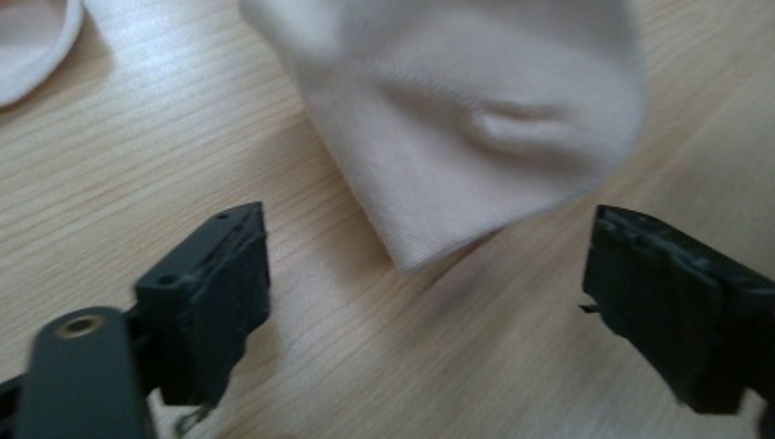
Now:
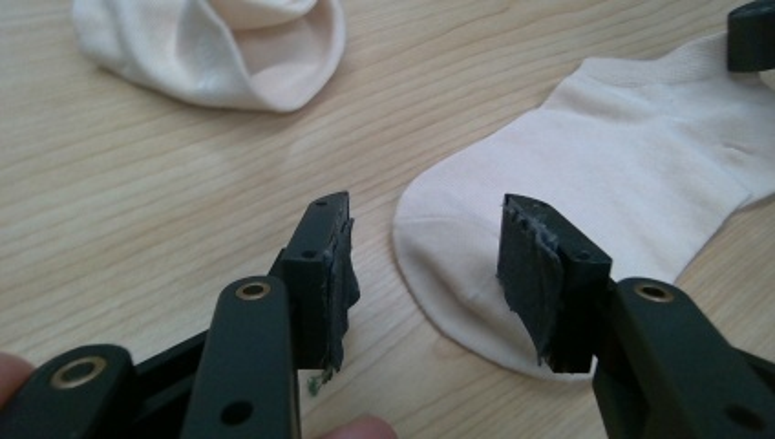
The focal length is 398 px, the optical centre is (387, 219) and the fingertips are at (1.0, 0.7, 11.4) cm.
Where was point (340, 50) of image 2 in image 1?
[74, 28]
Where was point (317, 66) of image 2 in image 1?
[46, 50]
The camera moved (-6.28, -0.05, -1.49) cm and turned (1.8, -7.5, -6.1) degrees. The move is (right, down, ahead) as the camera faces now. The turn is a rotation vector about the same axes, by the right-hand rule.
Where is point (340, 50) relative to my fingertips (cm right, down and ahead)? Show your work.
Match in image 1: (74, 28)
Lens distortion: small
With the camera's turn undone = (74, 28) rotated by (-1.8, 7.5, 6.1) degrees = (173, 32)
Parallax in x = 173 − 340 = -167 px
Pixels from centre = 173 − 387 = -214 px
Depth = (focal length × move right − pixels from centre × move ahead) / parallax = (398 × (-6.28) − (-214) × (-1.49)) / (-167) = (-2499.44 − 318.86) / (-167) = -2818.3 / (-167) = 16.9 cm
Right of the camera = (x − centre x) × depth / focal length = (340 − 387) × 16.9 / 398 = -2.0 cm
Down from the camera = (y − centre y) × depth / focal length = (50 − 219) × 16.9 / 398 = -7.2 cm
From the fingertips = (right, down, depth) − fingertips = (-2.0, -7.2, 16.9) − (1.0, 0.7, 11.4) = (-3.0, -7.9, 5.5) cm
Between the fingers? no
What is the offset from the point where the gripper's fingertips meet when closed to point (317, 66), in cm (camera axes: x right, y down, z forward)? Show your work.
Match in image 1: (46, 50)
Lens distortion: small
With the camera's turn undone = (46, 50) rotated by (-1.8, 7.5, 6.1) degrees = (148, 50)
Parallax in x = 148 − 317 = -169 px
Pixels from centre = 148 − 387 = -239 px
Depth = (focal length × move right − pixels from centre × move ahead) / parallax = (398 × (-6.28) − (-239) × (-1.49)) / (-169) = (-2499.44 − 356.11) / (-169) = -2855.55 / (-169) = 16.9 cm
Right of the camera = (x − centre x) × depth / focal length = (317 − 387) × 16.9 / 398 = -3.0 cm
Down from the camera = (y − centre y) × depth / focal length = (66 − 219) × 16.9 / 398 = -6.5 cm
From the fingertips = (right, down, depth) − fingertips = (-3.0, -6.5, 16.9) − (1.0, 0.7, 11.4) = (-4.0, -7.2, 5.5) cm
Between the fingers? no
